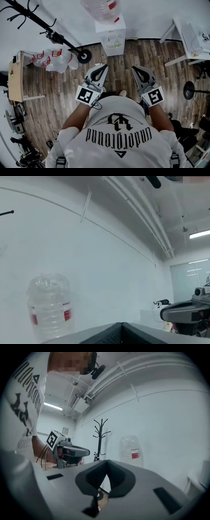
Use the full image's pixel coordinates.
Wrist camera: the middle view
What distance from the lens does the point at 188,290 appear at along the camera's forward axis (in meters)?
2.078

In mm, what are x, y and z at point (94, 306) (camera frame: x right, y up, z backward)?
(-126, -465, -813)

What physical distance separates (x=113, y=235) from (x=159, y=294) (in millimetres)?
2110

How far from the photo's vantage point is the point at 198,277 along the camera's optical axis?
1.973 m

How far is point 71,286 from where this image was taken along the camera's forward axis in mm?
747

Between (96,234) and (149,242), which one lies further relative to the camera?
(149,242)

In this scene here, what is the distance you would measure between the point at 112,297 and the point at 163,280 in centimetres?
254.8

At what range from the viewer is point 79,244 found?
941 mm

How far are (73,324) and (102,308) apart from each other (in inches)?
17.88

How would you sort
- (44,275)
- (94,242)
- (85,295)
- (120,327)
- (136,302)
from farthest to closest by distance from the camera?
(136,302) > (94,242) > (85,295) > (44,275) > (120,327)

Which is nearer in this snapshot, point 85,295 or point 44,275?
point 44,275

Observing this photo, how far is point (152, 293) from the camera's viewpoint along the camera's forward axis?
1.767 metres

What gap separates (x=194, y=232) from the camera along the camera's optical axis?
2119 millimetres

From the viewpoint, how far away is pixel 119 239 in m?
1.451

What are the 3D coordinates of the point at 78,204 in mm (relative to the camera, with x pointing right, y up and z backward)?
(-353, 722, -1094)

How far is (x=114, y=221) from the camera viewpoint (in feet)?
4.981

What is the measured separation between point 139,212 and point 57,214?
132.6 cm

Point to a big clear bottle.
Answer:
(50, 306)
